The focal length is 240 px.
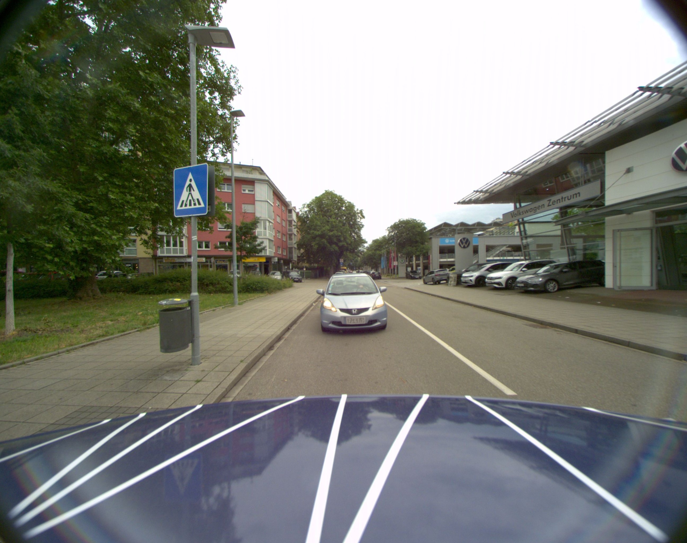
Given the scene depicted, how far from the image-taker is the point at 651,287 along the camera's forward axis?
945 centimetres

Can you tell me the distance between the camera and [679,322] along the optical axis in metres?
6.52

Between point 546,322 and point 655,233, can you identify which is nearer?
point 546,322

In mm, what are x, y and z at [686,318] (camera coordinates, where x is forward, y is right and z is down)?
(6669, 9443, 1212)

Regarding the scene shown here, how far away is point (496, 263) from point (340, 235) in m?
37.1

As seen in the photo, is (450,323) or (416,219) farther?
(416,219)

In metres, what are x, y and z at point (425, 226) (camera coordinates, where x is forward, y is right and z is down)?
(44.01, 14.62, -8.70)

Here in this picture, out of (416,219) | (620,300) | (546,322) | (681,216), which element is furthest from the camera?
(416,219)

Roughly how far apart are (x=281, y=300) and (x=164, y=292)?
687 cm

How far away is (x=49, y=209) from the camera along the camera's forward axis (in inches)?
228

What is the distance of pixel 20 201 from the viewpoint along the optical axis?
480cm

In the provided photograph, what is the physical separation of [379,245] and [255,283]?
60.6 m

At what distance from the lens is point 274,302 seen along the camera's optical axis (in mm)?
12900

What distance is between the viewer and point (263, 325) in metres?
7.30

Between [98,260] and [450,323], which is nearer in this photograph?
[450,323]

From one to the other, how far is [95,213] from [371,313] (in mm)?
11485

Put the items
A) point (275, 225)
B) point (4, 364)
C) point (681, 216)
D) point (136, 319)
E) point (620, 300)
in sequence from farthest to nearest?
point (275, 225)
point (681, 216)
point (620, 300)
point (136, 319)
point (4, 364)

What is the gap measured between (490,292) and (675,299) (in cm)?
735

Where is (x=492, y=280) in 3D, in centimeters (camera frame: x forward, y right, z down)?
(1534, 937, 39)

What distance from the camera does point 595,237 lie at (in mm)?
18603

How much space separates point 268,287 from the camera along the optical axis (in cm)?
1640

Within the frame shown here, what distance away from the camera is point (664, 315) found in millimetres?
7151

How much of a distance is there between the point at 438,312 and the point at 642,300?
7275 millimetres
